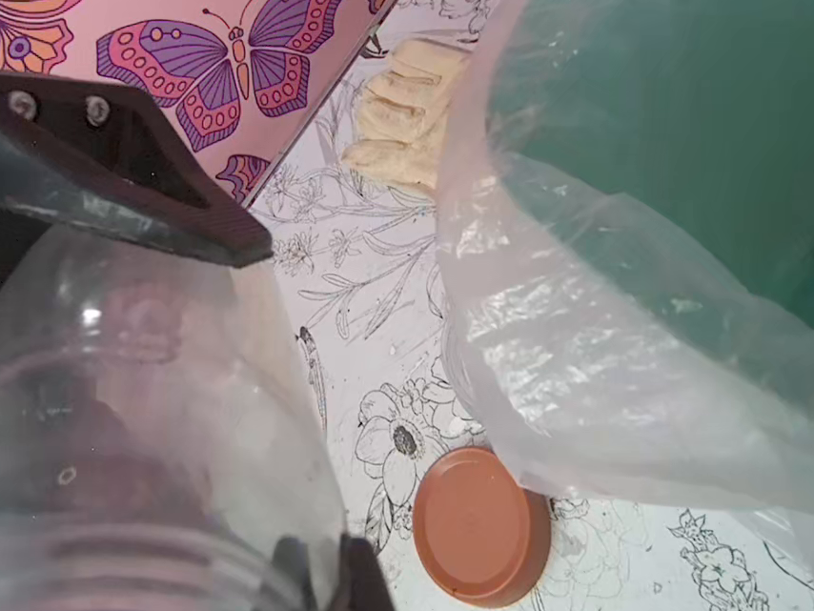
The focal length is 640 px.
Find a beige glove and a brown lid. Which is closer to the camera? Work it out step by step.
Beige glove: at (401, 112), depth ≈ 59.3 cm
Brown lid: at (478, 517), depth ≈ 38.4 cm
Compare the depths: 38.4 < 59.3
Closer: brown lid
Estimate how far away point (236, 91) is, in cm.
73.9
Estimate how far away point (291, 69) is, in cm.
75.9
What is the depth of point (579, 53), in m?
0.18
